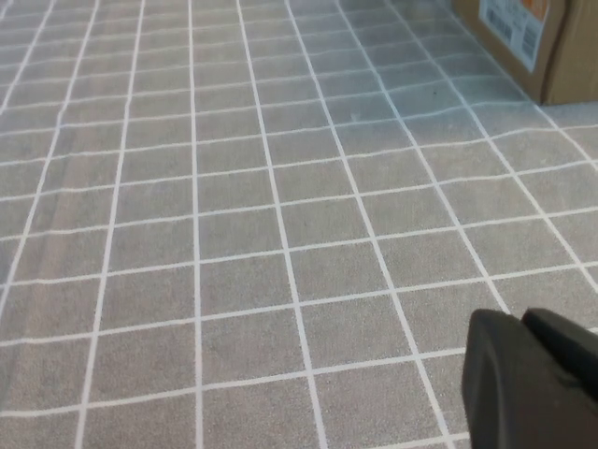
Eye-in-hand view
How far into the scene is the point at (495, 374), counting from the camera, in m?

Roughly 0.083 m.

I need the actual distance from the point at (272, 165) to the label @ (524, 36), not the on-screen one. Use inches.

Roughly 8.1 in.

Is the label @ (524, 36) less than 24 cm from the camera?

No.

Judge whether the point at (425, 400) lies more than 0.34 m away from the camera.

No.

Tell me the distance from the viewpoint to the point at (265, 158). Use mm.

375 mm or so.

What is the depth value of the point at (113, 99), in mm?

Its depth is about 445 mm.

